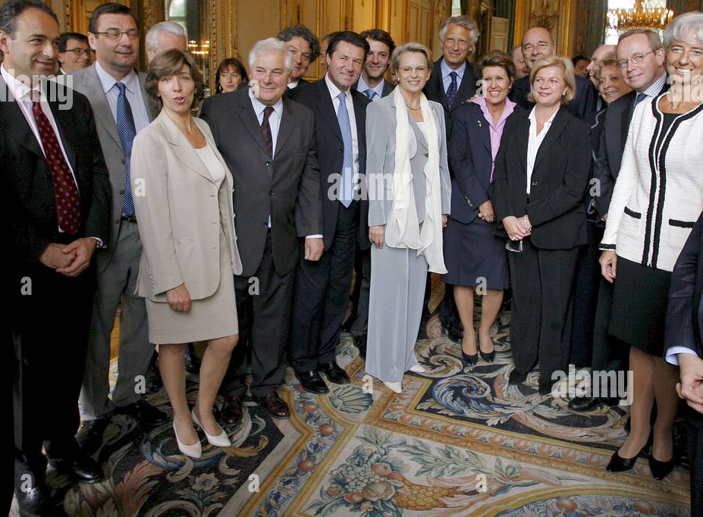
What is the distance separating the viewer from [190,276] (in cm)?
254

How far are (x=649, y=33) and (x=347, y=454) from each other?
94.5 inches

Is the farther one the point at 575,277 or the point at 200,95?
the point at 575,277

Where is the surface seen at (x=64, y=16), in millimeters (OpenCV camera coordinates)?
(-1840, -1558, 3839)

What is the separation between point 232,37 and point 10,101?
345 cm

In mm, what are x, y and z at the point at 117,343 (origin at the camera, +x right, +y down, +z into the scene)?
(-1595, 577, 4198)

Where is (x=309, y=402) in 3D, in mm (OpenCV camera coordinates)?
(-220, 766, 3269)

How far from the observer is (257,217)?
2929mm

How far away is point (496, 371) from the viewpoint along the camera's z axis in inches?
143

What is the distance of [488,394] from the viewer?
3.36m

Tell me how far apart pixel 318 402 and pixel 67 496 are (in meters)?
1.24

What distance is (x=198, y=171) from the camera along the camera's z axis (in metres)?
2.51

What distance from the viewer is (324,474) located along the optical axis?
8.66 feet

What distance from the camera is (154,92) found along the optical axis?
99.2 inches

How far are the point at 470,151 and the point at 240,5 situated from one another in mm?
3064

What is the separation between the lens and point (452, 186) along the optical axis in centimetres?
362

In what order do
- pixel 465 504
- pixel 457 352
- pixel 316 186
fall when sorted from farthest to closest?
pixel 457 352
pixel 316 186
pixel 465 504

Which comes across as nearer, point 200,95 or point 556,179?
point 200,95

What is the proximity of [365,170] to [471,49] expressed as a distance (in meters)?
1.40

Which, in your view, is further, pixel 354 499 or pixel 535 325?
pixel 535 325

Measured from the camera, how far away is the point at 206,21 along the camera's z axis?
5.38 metres

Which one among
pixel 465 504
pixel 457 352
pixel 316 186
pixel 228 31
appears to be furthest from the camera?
pixel 228 31

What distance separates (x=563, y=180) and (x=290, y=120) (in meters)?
1.50
